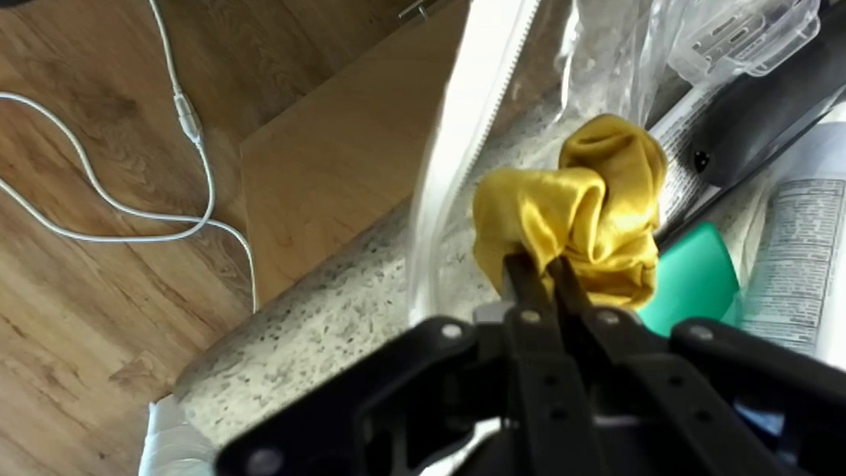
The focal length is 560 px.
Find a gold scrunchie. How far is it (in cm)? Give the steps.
Pixel: (581, 220)
Edges: (472, 198), (661, 216)
Size in pixels = √((661 − 472)² + (216 − 198)²) = 190 px
Real size ≈ 5.3 cm
Distance from the camera = focal length × real size ÷ size in pixels = 560 × 5.3 ÷ 190 = 15.6 cm
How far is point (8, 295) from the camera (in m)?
0.943
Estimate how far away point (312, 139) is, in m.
0.644
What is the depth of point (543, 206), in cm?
15.1
